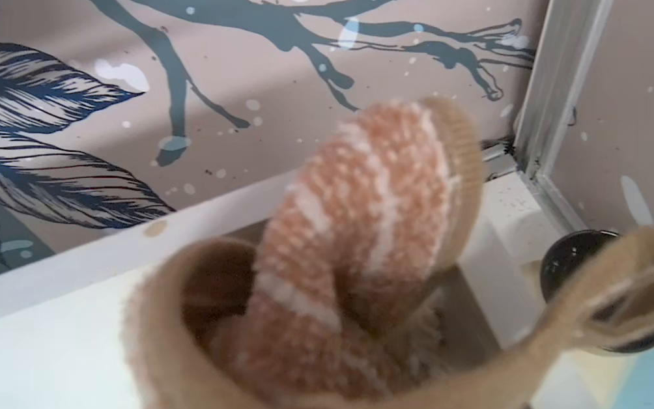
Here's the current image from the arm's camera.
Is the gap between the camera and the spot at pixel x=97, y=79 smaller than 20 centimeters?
nope
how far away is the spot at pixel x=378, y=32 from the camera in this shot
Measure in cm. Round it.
It's about 44 centimeters away.
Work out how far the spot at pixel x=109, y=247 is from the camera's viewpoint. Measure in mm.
Approximately 110 millimeters.
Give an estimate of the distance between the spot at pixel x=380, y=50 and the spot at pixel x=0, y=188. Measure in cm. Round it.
Around 38 centimeters, point to point.
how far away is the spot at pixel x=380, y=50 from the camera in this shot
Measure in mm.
Around 460 millimeters.
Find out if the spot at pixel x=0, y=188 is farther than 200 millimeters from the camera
yep
